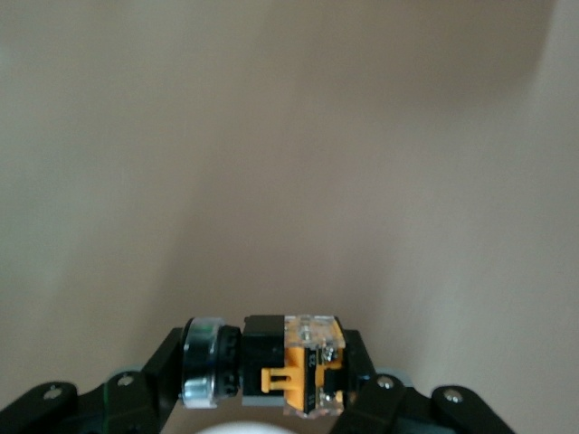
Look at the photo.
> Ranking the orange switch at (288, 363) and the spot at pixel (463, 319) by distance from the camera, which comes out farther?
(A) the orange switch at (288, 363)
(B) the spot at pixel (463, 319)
(B)
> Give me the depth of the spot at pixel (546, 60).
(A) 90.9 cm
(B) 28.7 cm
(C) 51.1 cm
(B)
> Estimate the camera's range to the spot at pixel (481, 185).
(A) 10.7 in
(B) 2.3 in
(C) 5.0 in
(A)
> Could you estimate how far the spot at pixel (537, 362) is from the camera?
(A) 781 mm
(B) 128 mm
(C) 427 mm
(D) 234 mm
(D)
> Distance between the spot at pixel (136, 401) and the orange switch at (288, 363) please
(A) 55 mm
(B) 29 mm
(A)
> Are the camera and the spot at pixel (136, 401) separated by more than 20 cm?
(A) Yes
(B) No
(B)
